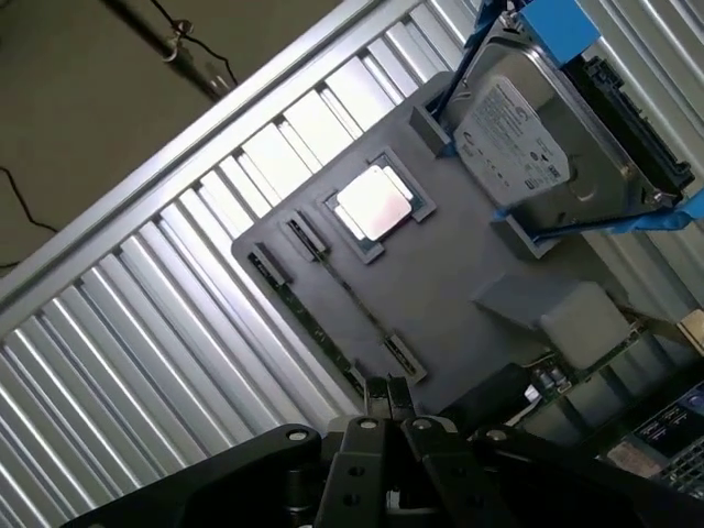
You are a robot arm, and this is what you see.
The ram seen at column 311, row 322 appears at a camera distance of 307 millimetres.
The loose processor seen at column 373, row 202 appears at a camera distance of 299 millimetres.
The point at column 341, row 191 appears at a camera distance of 299 millimetres.
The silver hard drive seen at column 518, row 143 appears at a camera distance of 218 millimetres.
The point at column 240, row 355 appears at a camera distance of 330 millimetres.
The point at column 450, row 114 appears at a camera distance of 266 millimetres.
